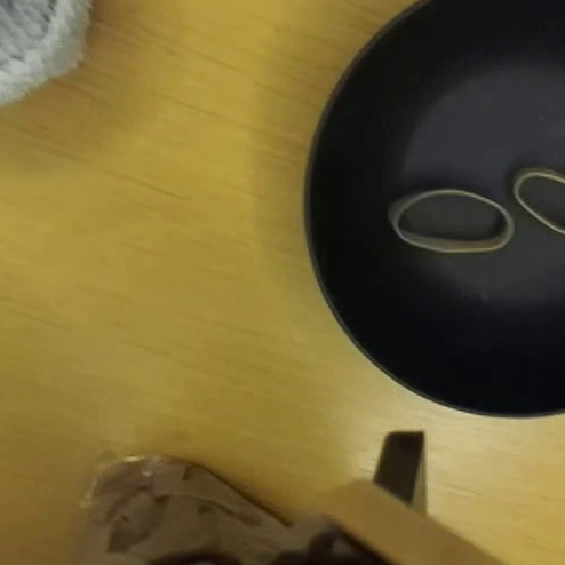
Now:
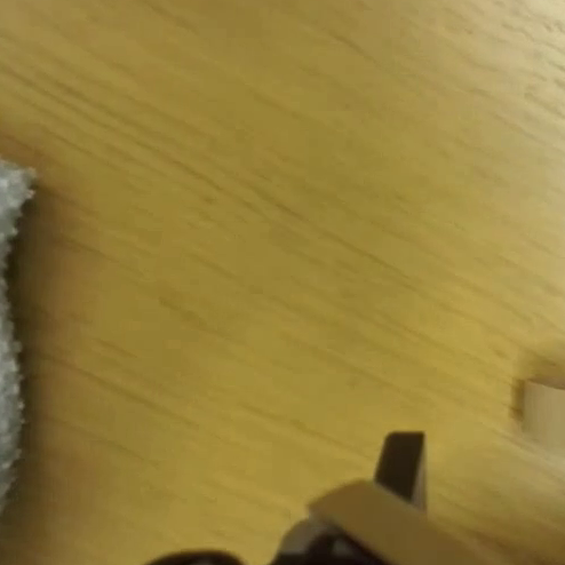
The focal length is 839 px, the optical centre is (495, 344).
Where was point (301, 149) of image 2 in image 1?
out of view
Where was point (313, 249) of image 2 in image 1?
out of view
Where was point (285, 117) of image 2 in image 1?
out of view
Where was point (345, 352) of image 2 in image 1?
out of view
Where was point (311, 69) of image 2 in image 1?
out of view
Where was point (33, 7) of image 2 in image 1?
out of view
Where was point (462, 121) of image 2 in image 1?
out of view
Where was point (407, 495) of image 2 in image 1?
on the gripper
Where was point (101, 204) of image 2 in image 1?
out of view
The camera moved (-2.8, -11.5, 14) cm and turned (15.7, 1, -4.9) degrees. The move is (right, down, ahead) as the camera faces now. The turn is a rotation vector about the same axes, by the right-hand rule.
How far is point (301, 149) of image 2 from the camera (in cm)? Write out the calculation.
Match in image 1: out of view, so can't triangulate
Depth ≈ 20.7 cm
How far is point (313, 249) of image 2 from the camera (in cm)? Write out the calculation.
Match in image 1: out of view, so can't triangulate
Depth ≈ 21.1 cm
